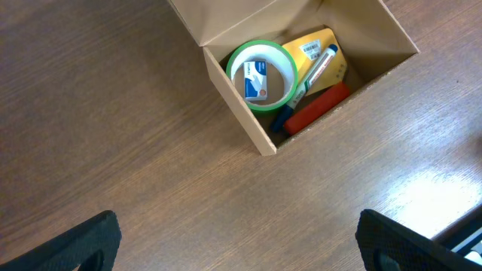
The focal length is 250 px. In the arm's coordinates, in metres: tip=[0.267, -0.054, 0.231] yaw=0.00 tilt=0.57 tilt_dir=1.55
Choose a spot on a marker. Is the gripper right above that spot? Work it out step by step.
Marker: pixel (318, 68)
Where the gripper would land: (238, 180)
Offset right in the image: about 0.109 m
Offset up in the image: about 0.154 m
Image right, in the arm's axes = (cos(yaw), sin(yaw)) = (cos(0.00), sin(0.00)) = (1.000, 0.000)
Image up, in the arm's axes = (-sin(yaw), cos(yaw)) = (0.000, 1.000)
Move = offset right * image right + offset up * image up = 0.109 * (1.000, 0.000) + 0.154 * (0.000, 1.000) = (0.109, 0.154) m
Target = tip + move = (0.267, -0.054) + (0.109, 0.154) = (0.376, 0.100) m
Distance to move = sqrt(0.109^2 + 0.154^2) = 0.189 m
Lined up (within 0.02 m)? 0.189 >= 0.02, so no
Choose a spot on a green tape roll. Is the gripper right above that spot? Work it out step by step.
Green tape roll: pixel (261, 49)
Where the gripper would land: (238, 180)
Offset right in the image: about 0.029 m
Offset up in the image: about 0.170 m
Image right, in the arm's axes = (cos(yaw), sin(yaw)) = (cos(0.00), sin(0.00)) = (1.000, 0.000)
Image up, in the arm's axes = (-sin(yaw), cos(yaw)) = (0.000, 1.000)
Move = offset right * image right + offset up * image up = 0.029 * (1.000, 0.000) + 0.170 * (0.000, 1.000) = (0.029, 0.170) m
Target = tip + move = (0.267, -0.054) + (0.029, 0.170) = (0.296, 0.116) m
Distance to move = sqrt(0.029^2 + 0.170^2) = 0.172 m
Lined up (within 0.02 m)? 0.172 >= 0.02, so no
